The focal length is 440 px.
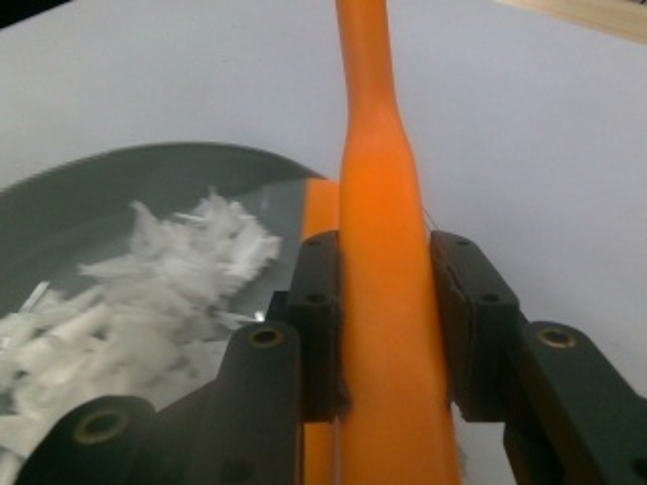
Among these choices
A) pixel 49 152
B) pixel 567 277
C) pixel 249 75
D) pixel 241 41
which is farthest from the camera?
pixel 241 41

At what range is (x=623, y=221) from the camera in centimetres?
18.3

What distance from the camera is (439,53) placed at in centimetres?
27.3

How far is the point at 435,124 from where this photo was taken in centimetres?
23.3

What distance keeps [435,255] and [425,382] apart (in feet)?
0.115

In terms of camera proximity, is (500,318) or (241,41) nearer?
(500,318)

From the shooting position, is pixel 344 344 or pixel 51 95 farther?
pixel 51 95

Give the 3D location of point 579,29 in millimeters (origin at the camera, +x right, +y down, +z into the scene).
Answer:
(167, -139, 276)

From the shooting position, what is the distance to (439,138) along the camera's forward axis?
226 mm

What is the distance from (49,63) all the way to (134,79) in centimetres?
7.3

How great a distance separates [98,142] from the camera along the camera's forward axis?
251 millimetres

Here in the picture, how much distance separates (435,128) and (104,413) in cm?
20.9

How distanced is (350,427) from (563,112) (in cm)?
22.0

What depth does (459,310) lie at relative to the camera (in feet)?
0.266

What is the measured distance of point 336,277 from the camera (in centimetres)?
9.3

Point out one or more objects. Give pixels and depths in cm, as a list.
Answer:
- orange spatula [379, 203]: 12.6 cm

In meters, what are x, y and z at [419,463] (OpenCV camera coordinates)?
(0.017, 0.038, 0.075)

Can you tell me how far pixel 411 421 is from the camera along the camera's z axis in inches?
3.10
